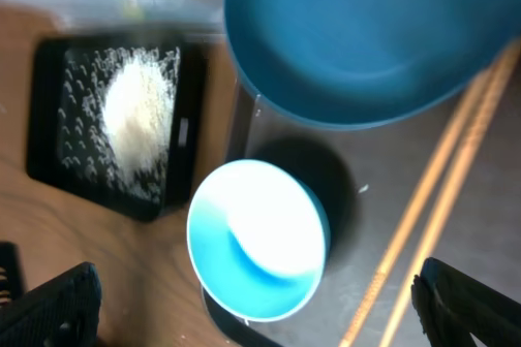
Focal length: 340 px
[request] Can you confirm the jaws are lined up with the light-blue bowl at (256, 223) to within 2 inches? Reply YES or NO.
[reply] NO.
